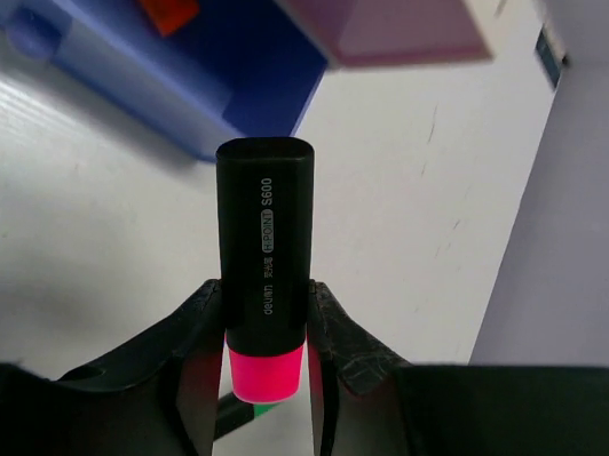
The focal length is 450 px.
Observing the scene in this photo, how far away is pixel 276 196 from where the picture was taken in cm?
11.5

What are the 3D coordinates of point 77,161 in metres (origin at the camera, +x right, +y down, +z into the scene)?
(-0.117, -0.034, 0.226)

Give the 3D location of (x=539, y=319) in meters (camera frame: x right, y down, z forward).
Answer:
(0.328, 0.128, 0.637)

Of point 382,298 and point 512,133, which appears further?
point 512,133

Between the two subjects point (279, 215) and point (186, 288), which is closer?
point (279, 215)

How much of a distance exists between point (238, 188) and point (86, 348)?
188 mm

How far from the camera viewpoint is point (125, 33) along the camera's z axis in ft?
0.756

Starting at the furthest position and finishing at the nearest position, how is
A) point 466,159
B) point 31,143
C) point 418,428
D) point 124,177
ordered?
point 466,159, point 124,177, point 31,143, point 418,428

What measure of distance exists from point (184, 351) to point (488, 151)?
0.543 m

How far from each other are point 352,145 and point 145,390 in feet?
1.102

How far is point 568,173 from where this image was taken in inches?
26.49

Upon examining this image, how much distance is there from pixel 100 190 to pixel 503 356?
607 millimetres

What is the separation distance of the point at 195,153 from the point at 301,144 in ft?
0.521

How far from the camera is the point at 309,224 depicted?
4.96 inches

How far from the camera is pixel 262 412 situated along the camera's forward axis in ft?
1.115

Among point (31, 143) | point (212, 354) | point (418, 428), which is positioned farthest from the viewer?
point (31, 143)

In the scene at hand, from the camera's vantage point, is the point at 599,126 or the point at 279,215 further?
the point at 599,126

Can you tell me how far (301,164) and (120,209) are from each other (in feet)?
0.554

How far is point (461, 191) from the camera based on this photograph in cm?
52.6

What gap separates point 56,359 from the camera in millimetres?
236

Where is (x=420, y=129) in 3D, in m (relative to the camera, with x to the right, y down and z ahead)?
(0.111, -0.094, 0.441)

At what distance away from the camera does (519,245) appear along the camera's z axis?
0.680 meters

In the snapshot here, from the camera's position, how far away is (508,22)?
18.1 centimetres
